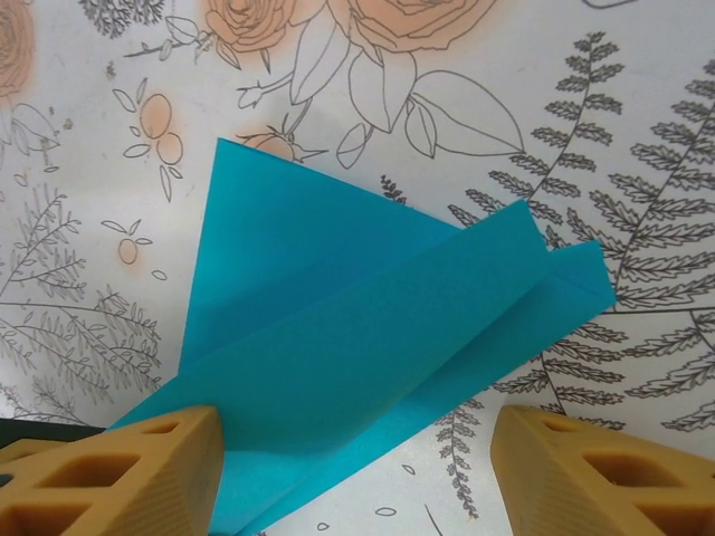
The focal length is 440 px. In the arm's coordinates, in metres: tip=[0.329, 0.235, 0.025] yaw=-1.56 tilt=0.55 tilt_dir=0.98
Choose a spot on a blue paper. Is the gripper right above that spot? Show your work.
Blue paper: pixel (346, 312)
Spot straight below the gripper: (361, 427)
Gap right in the picture ~ 0.000 m
Gap up in the picture ~ 0.026 m
Picture right, in the arm's axes = (cos(yaw), sin(yaw)) = (cos(-1.56), sin(-1.56)) = (0.011, -1.000)
Picture up, in the arm's axes = (-sin(yaw), cos(yaw)) = (1.000, 0.011)
Move = gap right * picture right + gap up * picture up = 0.000 * (0.011, -1.000) + 0.026 * (1.000, 0.011) = (0.026, 0.000) m
New position = tip + move = (0.329, 0.235) + (0.026, 0.000) = (0.355, 0.235) m
Distance to move = sqrt(0.026**2 + 0.000**2) = 0.026 m
Lined up (within 0.02 m)? 0.026 >= 0.02, so no
